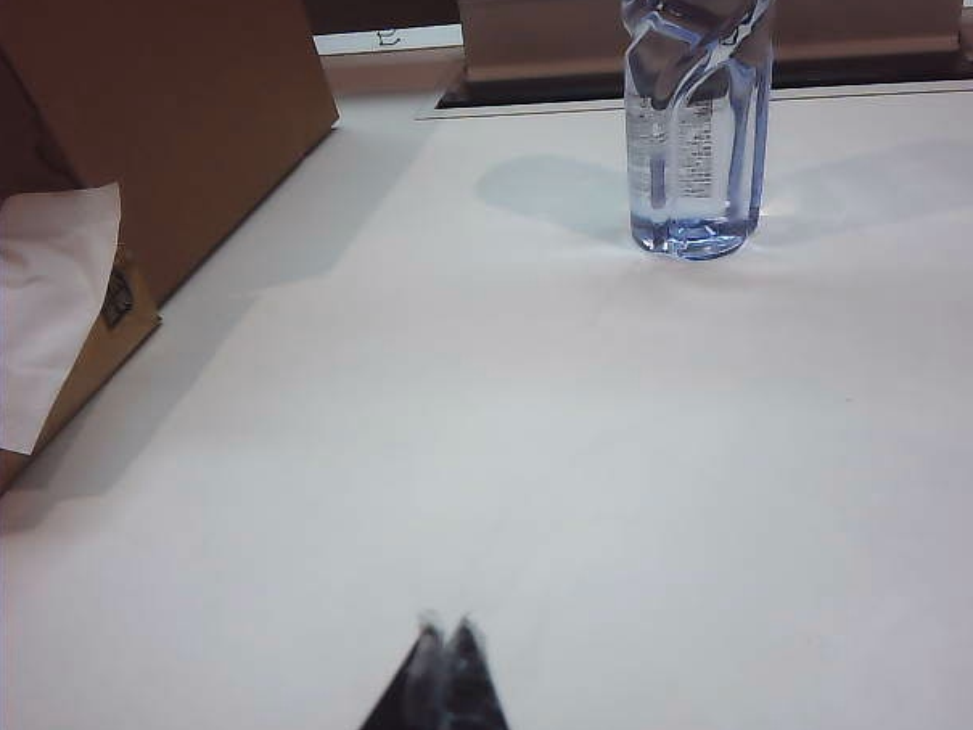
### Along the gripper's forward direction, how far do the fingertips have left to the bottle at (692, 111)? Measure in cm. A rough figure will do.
25

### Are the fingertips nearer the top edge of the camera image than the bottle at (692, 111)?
no

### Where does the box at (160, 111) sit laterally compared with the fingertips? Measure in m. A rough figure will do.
left: 0.18

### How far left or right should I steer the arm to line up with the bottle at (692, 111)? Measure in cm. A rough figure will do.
right: 8

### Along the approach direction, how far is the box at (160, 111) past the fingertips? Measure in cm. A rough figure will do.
32

